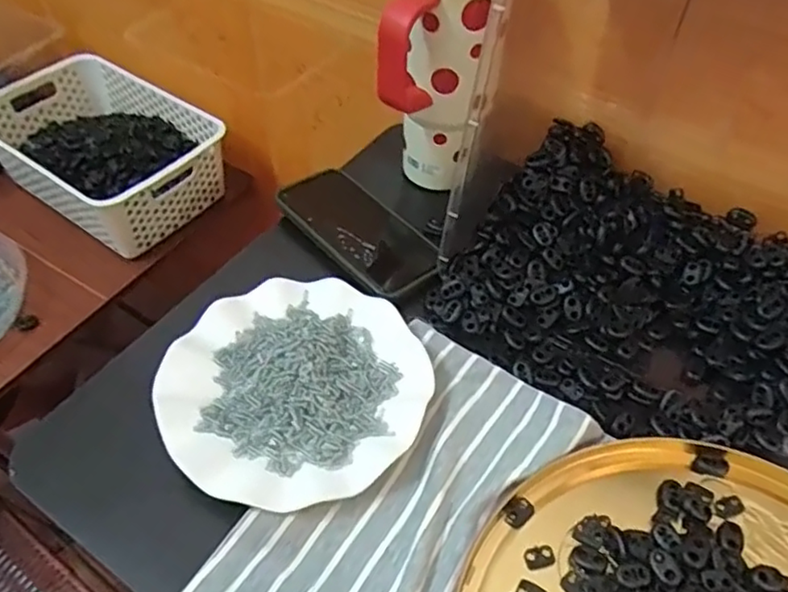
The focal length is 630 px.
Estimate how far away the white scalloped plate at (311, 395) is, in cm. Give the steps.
Edge pixels: (152, 387), (435, 387)
Physical size ≈ 20.0 cm
Apparent size = 435 - 152 = 283 px
Distance from the camera = focal length · physical size / apparent size = 630 · 20.0 / 283 = 44.5 cm
